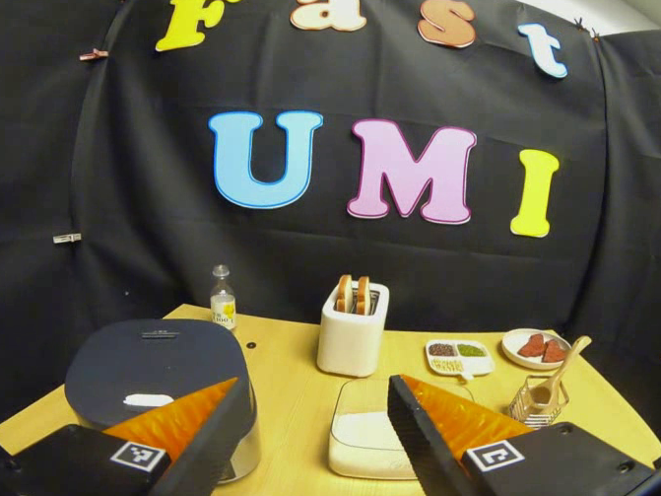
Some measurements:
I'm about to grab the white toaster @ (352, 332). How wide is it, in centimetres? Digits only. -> 12.1
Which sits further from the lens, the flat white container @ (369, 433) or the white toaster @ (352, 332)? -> white toaster
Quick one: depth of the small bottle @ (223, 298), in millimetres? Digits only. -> 726
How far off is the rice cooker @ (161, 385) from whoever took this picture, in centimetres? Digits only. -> 27.6
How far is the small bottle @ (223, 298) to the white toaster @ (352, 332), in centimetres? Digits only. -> 33.8
